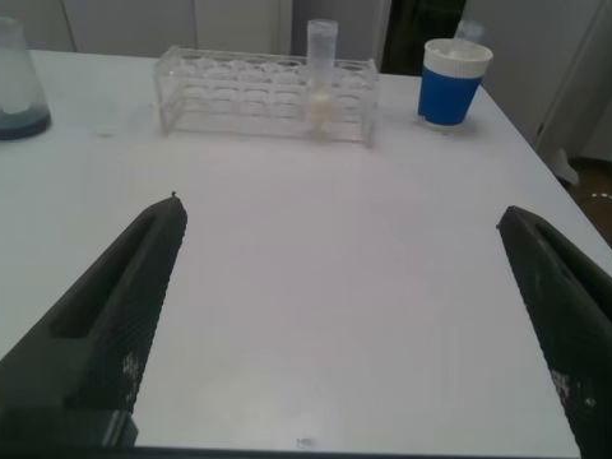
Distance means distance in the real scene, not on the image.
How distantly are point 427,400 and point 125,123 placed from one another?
1.432 feet

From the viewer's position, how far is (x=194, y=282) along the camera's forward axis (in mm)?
301

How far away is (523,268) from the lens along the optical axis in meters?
0.103

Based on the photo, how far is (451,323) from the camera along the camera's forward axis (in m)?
0.284

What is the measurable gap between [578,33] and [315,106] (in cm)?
134.6

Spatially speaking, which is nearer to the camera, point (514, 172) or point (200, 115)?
point (514, 172)

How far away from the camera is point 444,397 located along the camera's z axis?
242 mm

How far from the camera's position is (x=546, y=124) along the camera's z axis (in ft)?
5.016

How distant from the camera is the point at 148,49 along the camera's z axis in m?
1.342

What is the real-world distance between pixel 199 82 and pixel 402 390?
375 millimetres

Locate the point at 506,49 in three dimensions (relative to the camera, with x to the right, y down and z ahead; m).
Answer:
(0.698, -0.626, 1.430)

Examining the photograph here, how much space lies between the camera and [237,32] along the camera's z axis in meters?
1.152

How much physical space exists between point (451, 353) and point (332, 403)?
0.087m

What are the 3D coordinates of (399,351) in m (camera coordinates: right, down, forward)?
(0.060, 0.078, 0.264)

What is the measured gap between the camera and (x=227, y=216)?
361 millimetres

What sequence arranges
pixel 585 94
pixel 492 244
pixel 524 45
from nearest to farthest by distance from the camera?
pixel 492 244 < pixel 524 45 < pixel 585 94

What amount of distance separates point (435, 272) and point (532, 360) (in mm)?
90

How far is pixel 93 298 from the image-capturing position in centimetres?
8.2

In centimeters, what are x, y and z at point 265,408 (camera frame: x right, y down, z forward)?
(-2.2, 10.0, 23.1)

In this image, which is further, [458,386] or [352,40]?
[352,40]

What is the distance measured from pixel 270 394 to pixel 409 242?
6.87 inches

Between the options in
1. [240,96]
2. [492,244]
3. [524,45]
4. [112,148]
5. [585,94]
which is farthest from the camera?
[585,94]

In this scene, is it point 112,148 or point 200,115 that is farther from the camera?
point 200,115
